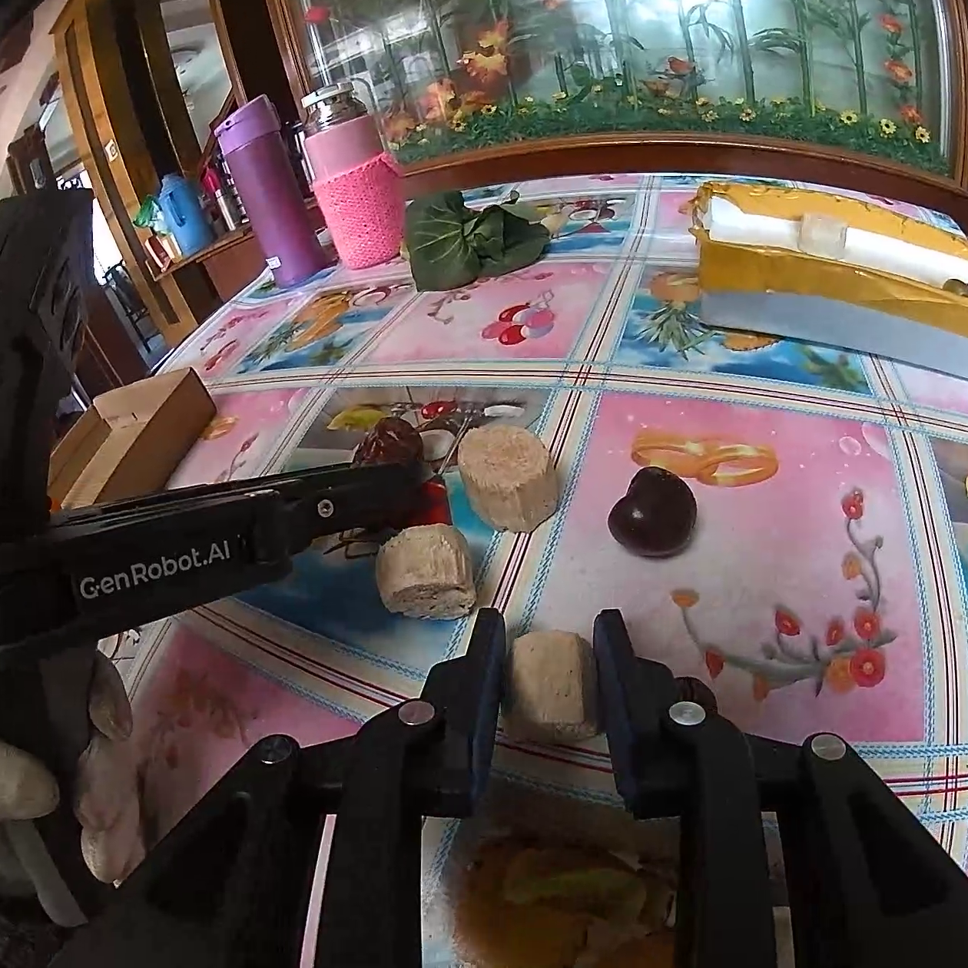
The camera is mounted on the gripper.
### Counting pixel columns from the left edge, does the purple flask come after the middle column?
no

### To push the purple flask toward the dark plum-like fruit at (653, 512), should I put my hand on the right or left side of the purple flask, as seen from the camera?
left

